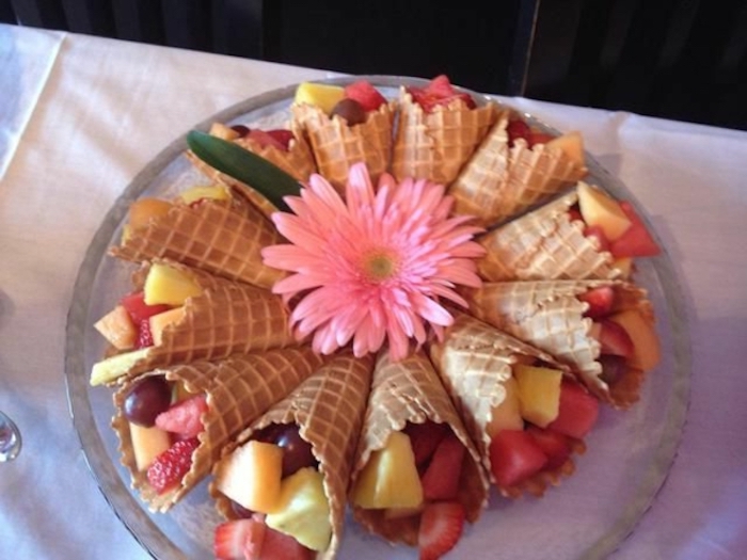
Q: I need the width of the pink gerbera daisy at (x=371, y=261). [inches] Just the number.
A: 4.4
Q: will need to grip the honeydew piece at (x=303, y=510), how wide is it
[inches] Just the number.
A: 1.2
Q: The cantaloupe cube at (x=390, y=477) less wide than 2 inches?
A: Yes
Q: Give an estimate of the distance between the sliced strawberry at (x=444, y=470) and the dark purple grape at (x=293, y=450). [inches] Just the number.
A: 2.9
